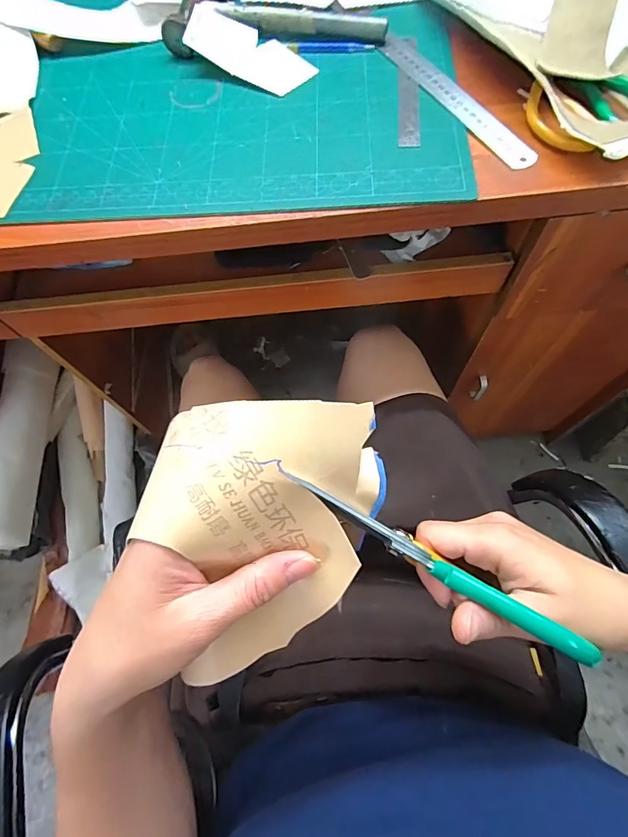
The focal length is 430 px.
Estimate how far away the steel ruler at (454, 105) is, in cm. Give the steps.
Endpoints: (385, 41), (530, 167)
Actual size ≈ 19.0 cm
Apparent size = √((530 - 385)² + (167 - 41)²) = 192 px
Distance = focal length × actual size / apparent size = 430 × 19.0 / 192 = 42.6 cm
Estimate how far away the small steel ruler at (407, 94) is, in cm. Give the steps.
Endpoints: (406, 39), (410, 148)
Actual size ≈ 11.0 cm
Apparent size = √((410 - 406)² + (148 - 39)²) = 109 px
Distance = focal length × actual size / apparent size = 430 × 11.0 / 109 = 43.4 cm
